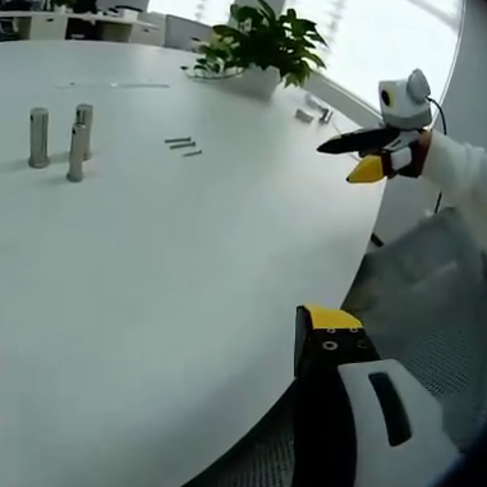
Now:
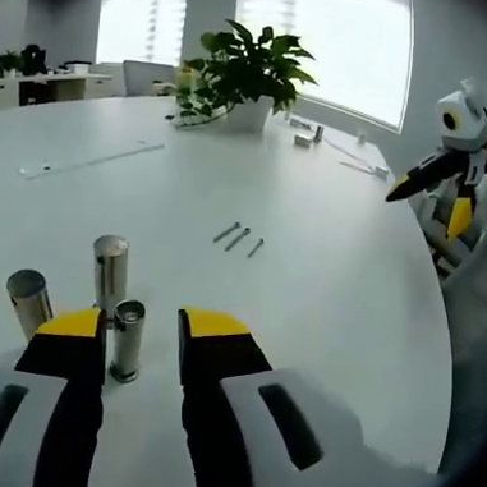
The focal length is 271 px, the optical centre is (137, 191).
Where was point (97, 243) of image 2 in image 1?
[78, 106]
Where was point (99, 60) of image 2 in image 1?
[149, 9]
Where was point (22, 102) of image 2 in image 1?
[67, 36]
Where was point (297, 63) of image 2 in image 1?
[311, 45]
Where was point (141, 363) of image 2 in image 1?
[83, 175]
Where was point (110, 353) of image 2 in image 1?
[71, 169]
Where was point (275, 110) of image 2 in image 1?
[287, 83]
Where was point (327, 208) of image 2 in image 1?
[282, 158]
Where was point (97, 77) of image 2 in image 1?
[145, 25]
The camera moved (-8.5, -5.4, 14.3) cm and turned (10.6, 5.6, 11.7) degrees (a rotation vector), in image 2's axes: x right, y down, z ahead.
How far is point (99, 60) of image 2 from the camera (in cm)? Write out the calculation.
In image 1: (149, 9)
Lens distortion: too large to triangulate
Depth by eye: about 396.9 cm
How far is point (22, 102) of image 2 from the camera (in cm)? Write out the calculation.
In image 1: (67, 36)
Lens distortion: too large to triangulate
Depth by eye: about 365.1 cm
